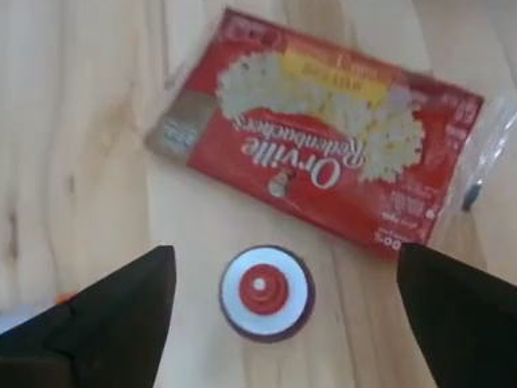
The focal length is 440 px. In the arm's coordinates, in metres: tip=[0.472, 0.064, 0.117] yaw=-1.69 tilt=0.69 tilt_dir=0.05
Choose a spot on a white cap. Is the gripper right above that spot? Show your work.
White cap: at (267, 294)
Where the gripper would land: (298, 275)
Error right in the picture ≈ -0.010 m
Error up in the picture ≈ -0.005 m
Picture right, in the arm's axes = (cos(yaw), sin(yaw)) = (cos(-1.69), sin(-1.69)) = (-0.119, -0.993)
Picture up, in the arm's axes = (-sin(yaw), cos(yaw)) = (0.993, -0.119)
Move = error right × picture right + error up × picture up = -0.010 × (-0.119, -0.993) + (-0.005) × (0.993, -0.119) = (-0.004, 0.011) m
Target = tip + move = (0.472, 0.064) + (-0.004, 0.011) = (0.468, 0.075) m
Distance to move = √((-0.004)² + 0.011²) = 0.012 m
Lined up (within 0.02 m)? 0.012 < 0.02, so yes
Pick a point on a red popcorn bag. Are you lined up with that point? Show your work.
Red popcorn bag: at (324, 128)
Where the gripper would land: (298, 275)
Error right in the picture ≈ 0.013 m
Error up in the picture ≈ 0.089 m
Picture right, in the arm's axes = (cos(yaw), sin(yaw)) = (cos(-1.69), sin(-1.69)) = (-0.119, -0.993)
Picture up, in the arm's axes = (-sin(yaw), cos(yaw)) = (0.993, -0.119)
Move = error right × picture right + error up × picture up = 0.013 × (-0.119, -0.993) + 0.089 × (0.993, -0.119) = (0.087, -0.024) m
Target = tip + move = (0.472, 0.064) + (0.087, -0.024) = (0.559, 0.040) m
Distance to move = √(0.087² + (-0.024)²) = 0.090 m
Lined up (within 0.02 m)? 0.090 ≥ 0.02, so no
